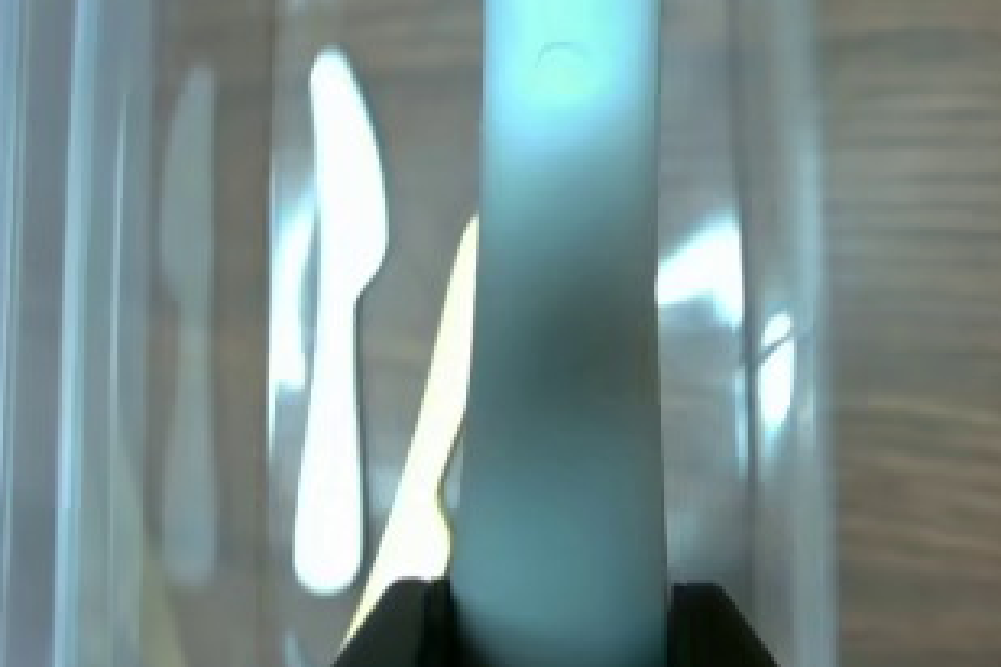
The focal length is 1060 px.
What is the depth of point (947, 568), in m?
0.319
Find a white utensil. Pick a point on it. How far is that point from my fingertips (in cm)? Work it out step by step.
Where the fingertips would meet: pixel (545, 644), depth ≈ 9.5 cm
White utensil: pixel (345, 137), depth ≈ 36.2 cm
Forward = object depth − fingertip depth = 36.2 − 9.5 = 26.7 cm
Right of the fingertips ≈ -7.0 cm
Down from the fingertips ≈ -7.6 cm
Total distance = √(forward² + right² + down²) = √(26.7² + (-7.0)² + (-7.6)²) = 28.6 cm
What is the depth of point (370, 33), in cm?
36.6
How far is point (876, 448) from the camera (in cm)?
32.6
